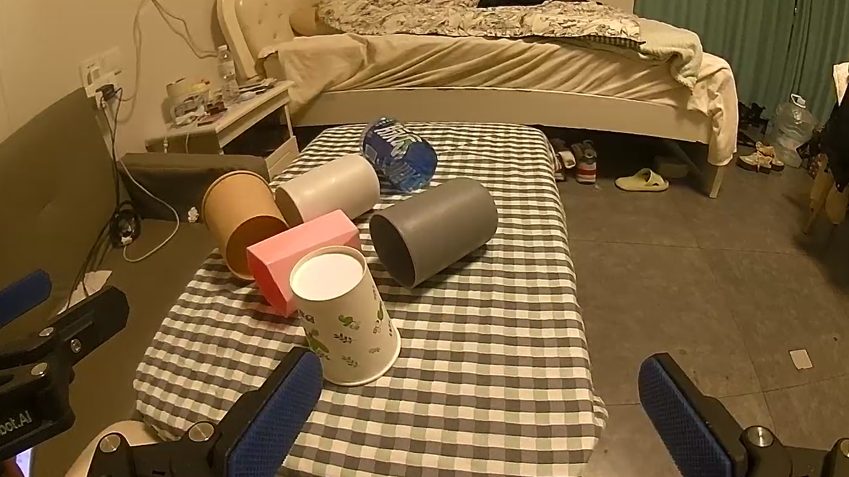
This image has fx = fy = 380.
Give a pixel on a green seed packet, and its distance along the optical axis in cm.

not visible

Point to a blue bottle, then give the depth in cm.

(399, 155), 42.2 centimetres

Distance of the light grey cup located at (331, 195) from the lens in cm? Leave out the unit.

36.2

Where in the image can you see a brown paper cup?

(242, 217)

